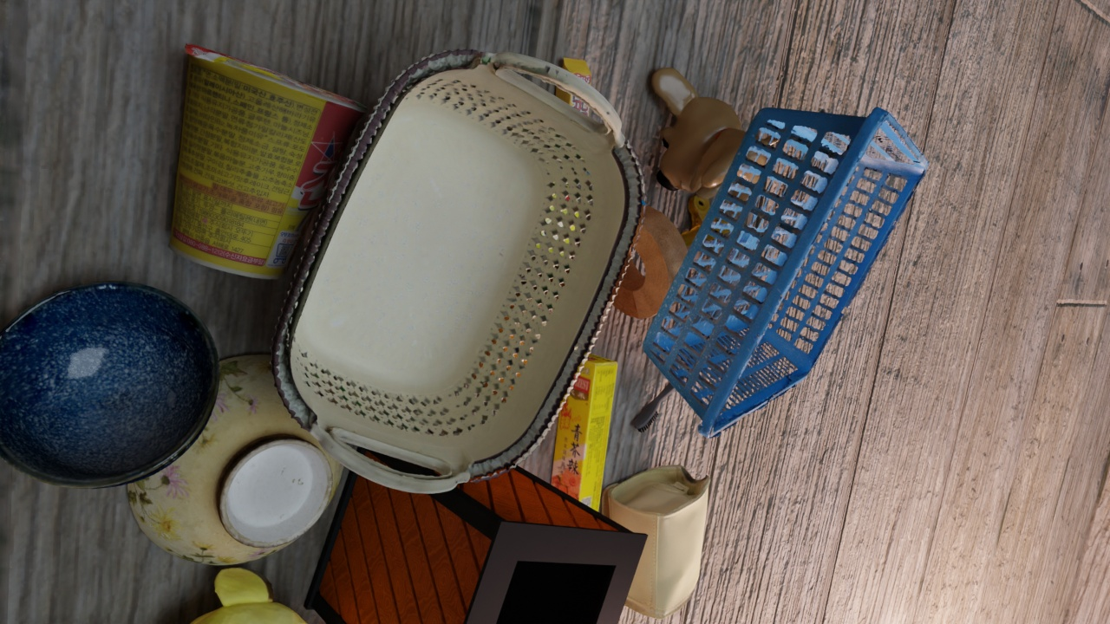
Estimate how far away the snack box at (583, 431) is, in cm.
71.6
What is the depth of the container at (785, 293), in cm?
70.2
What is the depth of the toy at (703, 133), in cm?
70.5
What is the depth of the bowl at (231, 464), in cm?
51.2
